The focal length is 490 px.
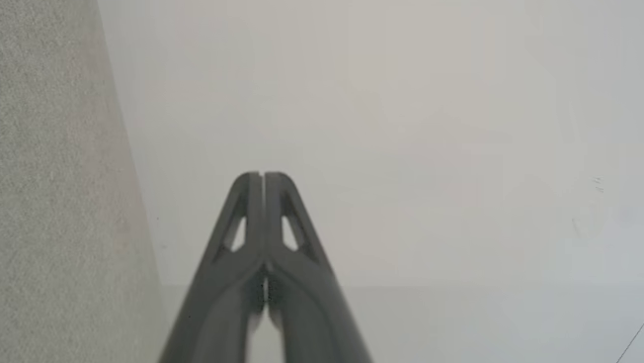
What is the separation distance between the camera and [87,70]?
310 mm

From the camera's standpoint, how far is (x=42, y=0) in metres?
0.243

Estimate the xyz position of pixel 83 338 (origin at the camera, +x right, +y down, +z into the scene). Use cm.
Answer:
(-15.7, 10.4, 32.0)

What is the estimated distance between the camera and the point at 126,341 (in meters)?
0.413

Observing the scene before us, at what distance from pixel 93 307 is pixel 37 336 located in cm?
8.1

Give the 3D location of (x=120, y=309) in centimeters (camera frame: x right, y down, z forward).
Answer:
(-16.4, 10.3, 39.4)

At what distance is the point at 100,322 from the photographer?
13.73 inches

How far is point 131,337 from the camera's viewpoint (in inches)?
17.00

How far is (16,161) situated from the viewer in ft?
0.732

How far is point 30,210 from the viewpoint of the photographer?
23.9 cm

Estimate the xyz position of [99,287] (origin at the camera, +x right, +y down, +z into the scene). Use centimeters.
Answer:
(-15.9, 7.6, 34.5)

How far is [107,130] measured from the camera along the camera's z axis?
1.169ft

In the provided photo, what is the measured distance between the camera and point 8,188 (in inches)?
8.58

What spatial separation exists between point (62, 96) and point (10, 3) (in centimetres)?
6.9
